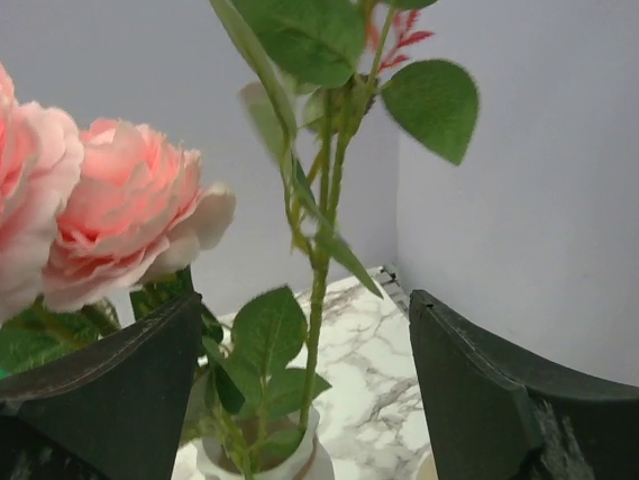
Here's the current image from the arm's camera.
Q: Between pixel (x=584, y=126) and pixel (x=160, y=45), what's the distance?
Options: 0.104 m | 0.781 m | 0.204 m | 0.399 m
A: 0.399 m
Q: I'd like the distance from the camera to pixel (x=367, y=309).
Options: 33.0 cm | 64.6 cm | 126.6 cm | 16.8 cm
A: 64.6 cm
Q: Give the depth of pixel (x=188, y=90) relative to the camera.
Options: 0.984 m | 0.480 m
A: 0.480 m
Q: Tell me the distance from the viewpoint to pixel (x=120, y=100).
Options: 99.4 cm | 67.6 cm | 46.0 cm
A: 46.0 cm
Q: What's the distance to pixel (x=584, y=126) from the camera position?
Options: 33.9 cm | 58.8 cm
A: 33.9 cm
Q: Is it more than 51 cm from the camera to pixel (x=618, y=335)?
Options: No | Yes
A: No
